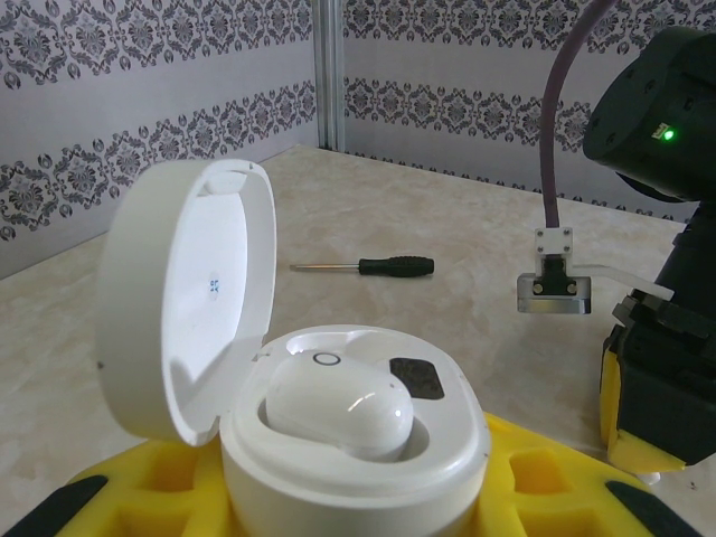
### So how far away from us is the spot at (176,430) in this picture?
49 millimetres

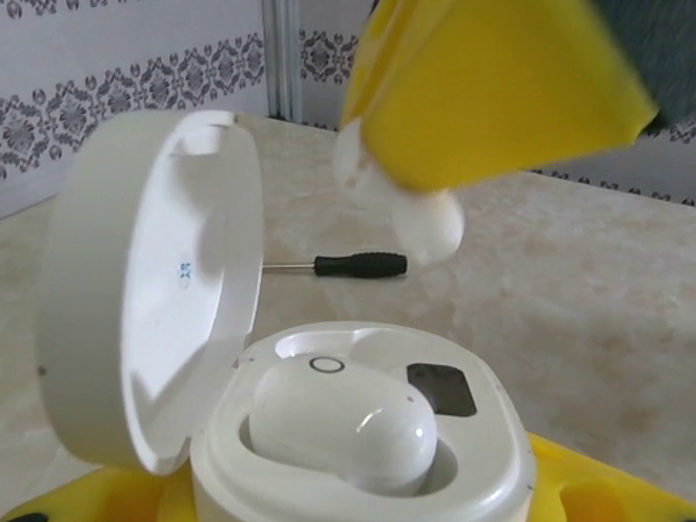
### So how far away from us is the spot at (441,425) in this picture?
65 millimetres

